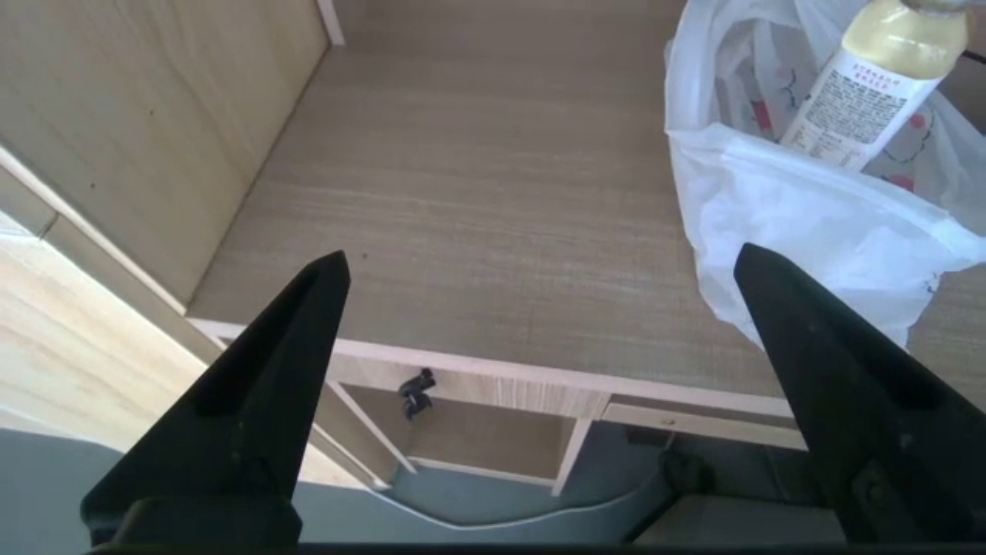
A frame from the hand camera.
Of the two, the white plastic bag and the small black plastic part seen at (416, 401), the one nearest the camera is the white plastic bag.
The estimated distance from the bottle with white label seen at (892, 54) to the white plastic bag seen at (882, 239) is 12.5 cm.
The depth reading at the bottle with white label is 30.0 cm.
